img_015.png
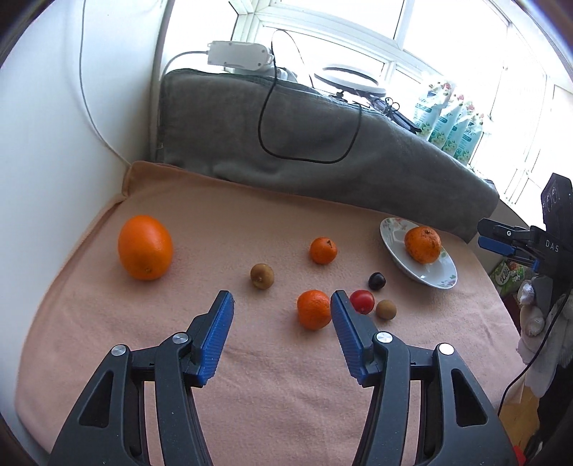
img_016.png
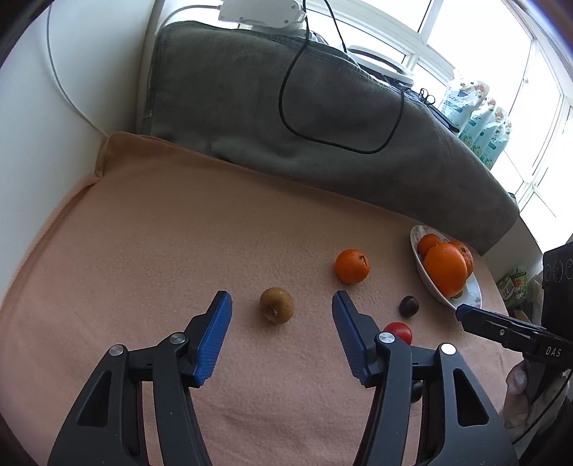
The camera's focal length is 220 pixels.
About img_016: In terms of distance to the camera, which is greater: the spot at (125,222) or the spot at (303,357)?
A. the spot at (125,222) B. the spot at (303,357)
A.
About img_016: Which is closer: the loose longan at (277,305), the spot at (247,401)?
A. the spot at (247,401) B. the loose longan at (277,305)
A.
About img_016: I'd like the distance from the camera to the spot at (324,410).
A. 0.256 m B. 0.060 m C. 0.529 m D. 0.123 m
D.
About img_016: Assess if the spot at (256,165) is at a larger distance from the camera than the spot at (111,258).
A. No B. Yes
B.
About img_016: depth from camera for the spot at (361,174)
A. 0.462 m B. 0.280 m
B.
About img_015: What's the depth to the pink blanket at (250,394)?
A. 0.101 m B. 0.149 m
B.
